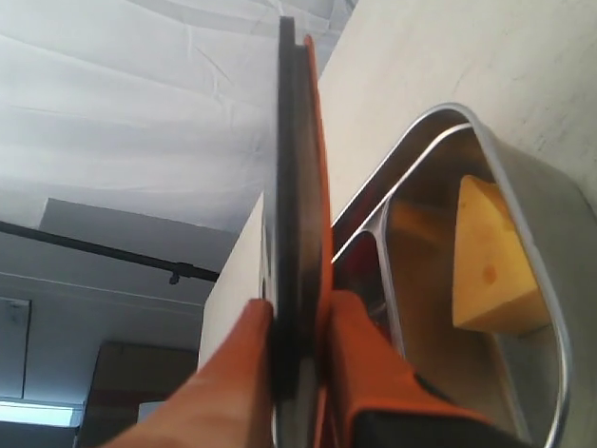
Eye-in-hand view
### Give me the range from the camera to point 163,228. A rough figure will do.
0.93m

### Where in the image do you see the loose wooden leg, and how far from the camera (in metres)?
no loose wooden leg in view

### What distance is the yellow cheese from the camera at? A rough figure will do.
0.20m

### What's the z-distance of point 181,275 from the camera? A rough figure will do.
0.98m

